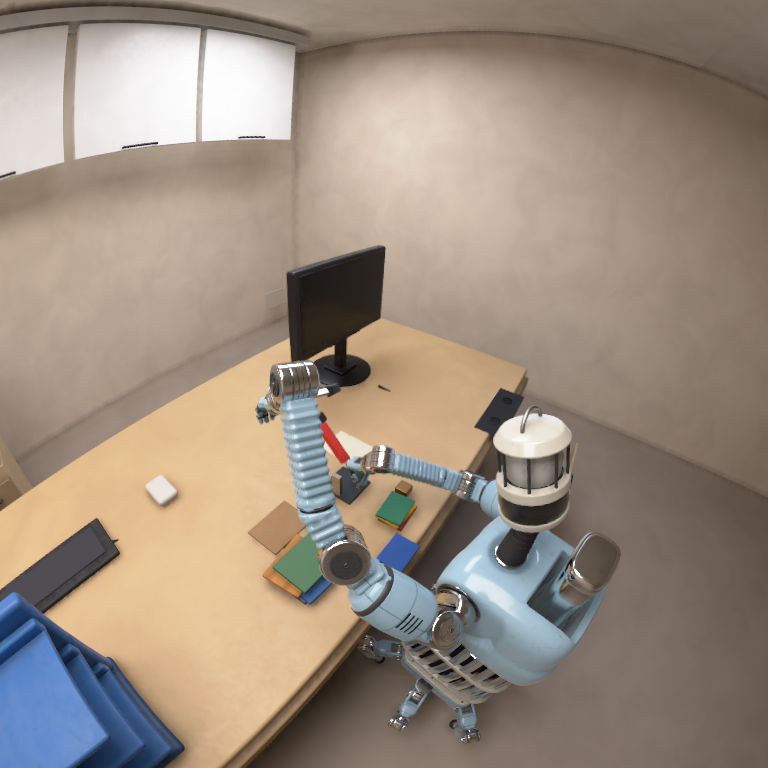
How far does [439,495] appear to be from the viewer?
4.226 feet

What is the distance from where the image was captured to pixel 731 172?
4.667 ft

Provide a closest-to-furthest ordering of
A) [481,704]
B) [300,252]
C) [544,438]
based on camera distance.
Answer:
[544,438], [481,704], [300,252]

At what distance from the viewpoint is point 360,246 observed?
135.13 inches

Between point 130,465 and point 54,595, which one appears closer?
point 54,595

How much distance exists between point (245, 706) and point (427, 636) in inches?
20.64

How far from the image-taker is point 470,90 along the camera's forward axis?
2190mm

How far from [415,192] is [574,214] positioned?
133.1 cm

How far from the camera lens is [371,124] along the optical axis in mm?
2752

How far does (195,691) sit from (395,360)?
1786 mm

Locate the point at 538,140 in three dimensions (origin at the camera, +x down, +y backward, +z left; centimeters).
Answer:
(-177.0, -214.2, -112.3)

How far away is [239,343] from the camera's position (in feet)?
11.741

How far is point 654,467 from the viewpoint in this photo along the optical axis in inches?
94.58

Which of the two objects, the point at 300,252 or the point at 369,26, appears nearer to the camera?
the point at 369,26

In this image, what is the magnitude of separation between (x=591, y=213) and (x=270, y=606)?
290.0cm

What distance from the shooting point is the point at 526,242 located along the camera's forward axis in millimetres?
2577

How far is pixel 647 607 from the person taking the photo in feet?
4.759

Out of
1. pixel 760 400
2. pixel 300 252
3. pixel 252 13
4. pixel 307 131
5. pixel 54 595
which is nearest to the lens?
pixel 54 595

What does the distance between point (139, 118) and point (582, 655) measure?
3.884 m

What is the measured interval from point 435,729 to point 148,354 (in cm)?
334.0

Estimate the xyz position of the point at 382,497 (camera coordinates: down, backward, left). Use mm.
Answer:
(399, -1267, 5)

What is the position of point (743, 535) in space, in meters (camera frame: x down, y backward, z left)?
(1.169, -1.735, -2.773)

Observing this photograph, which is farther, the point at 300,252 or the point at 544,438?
the point at 300,252
